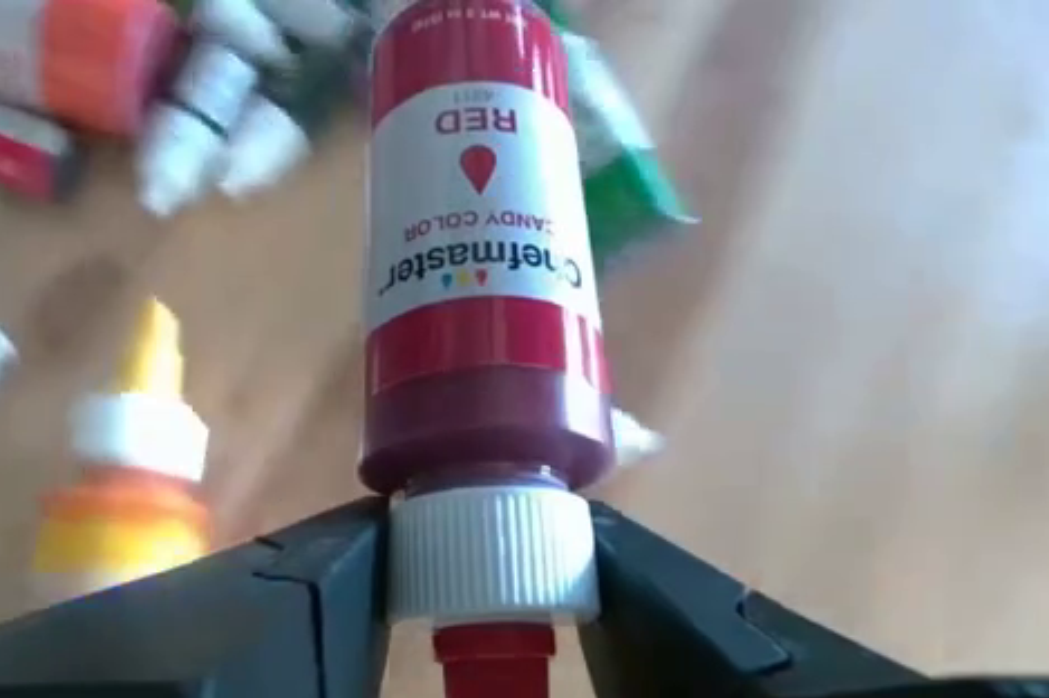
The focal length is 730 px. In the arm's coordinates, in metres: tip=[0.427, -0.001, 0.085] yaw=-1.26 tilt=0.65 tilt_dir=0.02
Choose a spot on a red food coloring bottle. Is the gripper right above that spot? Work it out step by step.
Red food coloring bottle: pixel (479, 249)
Going straight down, the gripper lands at: (492, 524)
Offset right in the picture ≈ -0.007 m
Offset up in the picture ≈ 0.035 m
Picture right, in the arm's axes = (cos(yaw), sin(yaw)) = (cos(-1.26), sin(-1.26)) = (0.306, -0.952)
Picture up, in the arm's axes = (-sin(yaw), cos(yaw)) = (0.952, 0.306)
Move = offset right × picture right + offset up × picture up = -0.007 × (0.306, -0.952) + 0.035 × (0.952, 0.306) = (0.031, 0.017) m
Target = tip + move = (0.427, -0.001) + (0.031, 0.017) = (0.458, 0.016) m
Distance to move = √(0.031² + 0.017²) = 0.035 m
Lined up (within 0.02 m)? 0.035 ≥ 0.02, so no
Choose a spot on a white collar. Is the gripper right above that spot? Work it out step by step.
White collar: pixel (495, 551)
Going straight down, the gripper lands at: (492, 524)
Offset right in the picture ≈ -0.007 m
Offset up in the picture ≈ -0.005 m
Picture right, in the arm's axes = (cos(yaw), sin(yaw)) = (cos(-1.26), sin(-1.26)) = (0.306, -0.952)
Picture up, in the arm's axes = (-sin(yaw), cos(yaw)) = (0.952, 0.306)
Move = offset right × picture right + offset up × picture up = -0.007 × (0.306, -0.952) + (-0.005) × (0.952, 0.306) = (-0.007, 0.005) m
Target = tip + move = (0.427, -0.001) + (-0.007, 0.005) = (0.420, 0.004) m
Distance to move = √((-0.007)² + 0.005²) = 0.009 m
Lined up (within 0.02 m)? 0.009 < 0.02, so yes
